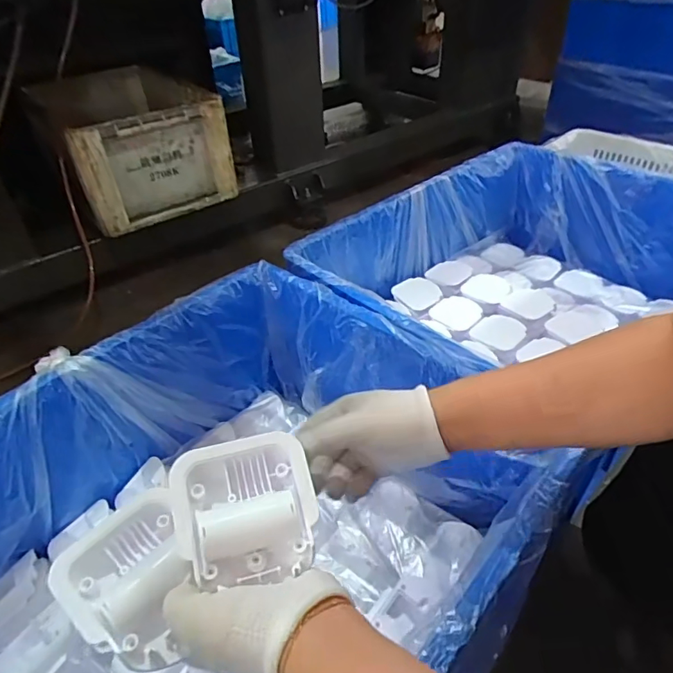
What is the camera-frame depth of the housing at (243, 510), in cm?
32.7
